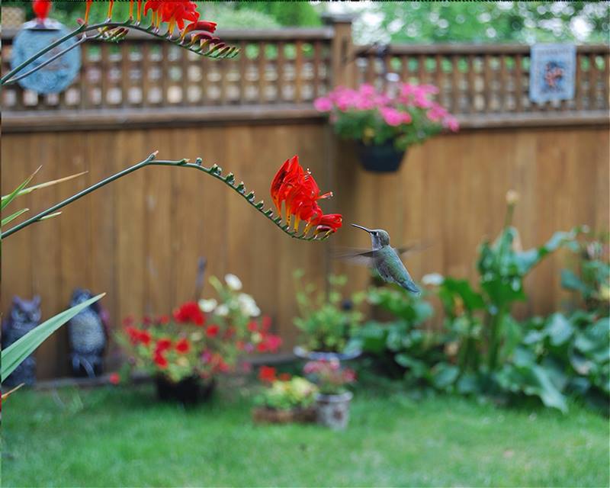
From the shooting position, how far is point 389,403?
4.61m

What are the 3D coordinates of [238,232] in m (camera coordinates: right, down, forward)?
(-0.40, -0.07, 5.13)

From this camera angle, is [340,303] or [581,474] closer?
[581,474]

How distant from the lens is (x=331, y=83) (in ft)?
17.5

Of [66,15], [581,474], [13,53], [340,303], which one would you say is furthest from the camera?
[66,15]

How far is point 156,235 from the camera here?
4.95m

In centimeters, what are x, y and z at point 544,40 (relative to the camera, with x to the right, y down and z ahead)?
(291, -248, 1041)

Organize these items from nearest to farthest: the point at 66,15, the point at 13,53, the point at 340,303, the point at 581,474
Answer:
the point at 581,474
the point at 13,53
the point at 340,303
the point at 66,15

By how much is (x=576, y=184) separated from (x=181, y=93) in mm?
2858

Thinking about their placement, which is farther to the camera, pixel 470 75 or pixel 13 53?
pixel 470 75

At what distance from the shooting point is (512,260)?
4.69 meters

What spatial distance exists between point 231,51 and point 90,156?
11.5 ft

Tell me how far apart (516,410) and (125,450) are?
204 centimetres

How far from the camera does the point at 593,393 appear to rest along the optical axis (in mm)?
4652

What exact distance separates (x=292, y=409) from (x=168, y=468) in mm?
854

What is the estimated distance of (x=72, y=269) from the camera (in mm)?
4777

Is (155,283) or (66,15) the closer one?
(155,283)

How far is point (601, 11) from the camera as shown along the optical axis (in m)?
10.7

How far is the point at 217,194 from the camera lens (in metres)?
5.05

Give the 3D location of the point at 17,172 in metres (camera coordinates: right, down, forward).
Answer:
(-1.55, -0.38, 4.61)

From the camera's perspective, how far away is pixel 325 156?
5.32 m

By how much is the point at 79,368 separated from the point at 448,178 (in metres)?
2.61

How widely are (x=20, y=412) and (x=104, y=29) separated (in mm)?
3313
